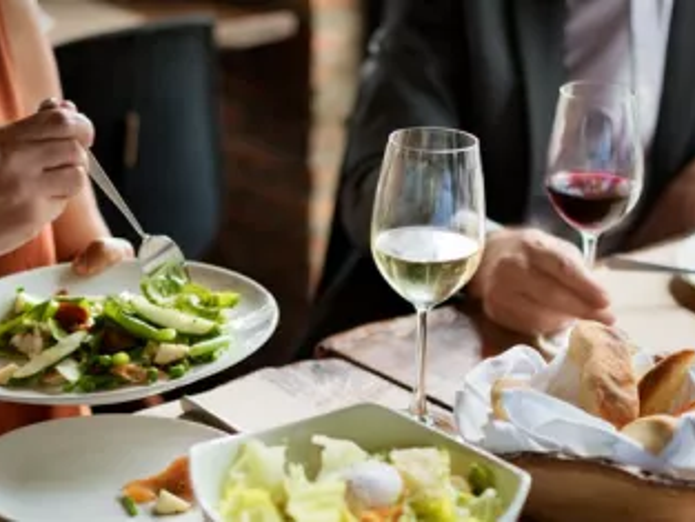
* **camera range to the white napkin in basket:** 1.70 metres
* **direct distance the glass of red wine seen at <593, 158>–the white napkin in basket seen at <598, 436>:** 0.46 metres
* **the glass of red wine seen at <593, 158> real width:** 0.08 metres
* **length (the glass of white wine seen at <427, 225>):** 0.21 metres
* **the glass of white wine seen at <427, 225> grasp width:** 0.08 metres
